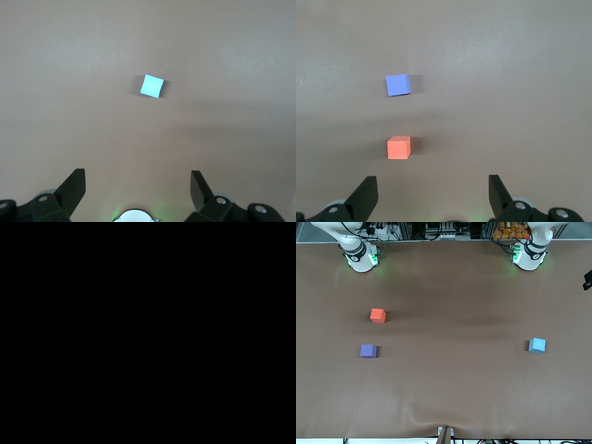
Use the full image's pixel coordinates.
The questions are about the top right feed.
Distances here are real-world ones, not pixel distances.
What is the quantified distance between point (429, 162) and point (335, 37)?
0.530 metres

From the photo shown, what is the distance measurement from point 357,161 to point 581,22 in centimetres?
89.0

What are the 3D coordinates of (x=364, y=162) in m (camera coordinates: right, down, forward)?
(-0.292, 0.186, 0.693)

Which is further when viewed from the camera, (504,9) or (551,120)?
(551,120)

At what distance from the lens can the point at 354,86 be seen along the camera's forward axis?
0.646 metres

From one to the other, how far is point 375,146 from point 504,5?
0.642 metres

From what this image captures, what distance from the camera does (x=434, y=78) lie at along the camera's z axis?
2.077 feet

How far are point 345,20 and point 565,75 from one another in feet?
2.437

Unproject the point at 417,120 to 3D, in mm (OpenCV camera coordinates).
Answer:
(-91, 34, 660)

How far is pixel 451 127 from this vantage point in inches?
26.00

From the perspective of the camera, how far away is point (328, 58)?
2.075 feet

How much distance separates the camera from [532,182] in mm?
687

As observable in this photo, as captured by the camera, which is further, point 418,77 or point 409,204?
point 409,204

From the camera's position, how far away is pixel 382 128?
0.669 metres

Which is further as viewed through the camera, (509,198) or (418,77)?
(418,77)

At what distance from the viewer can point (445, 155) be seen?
67.9 cm

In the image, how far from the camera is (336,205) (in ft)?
0.359
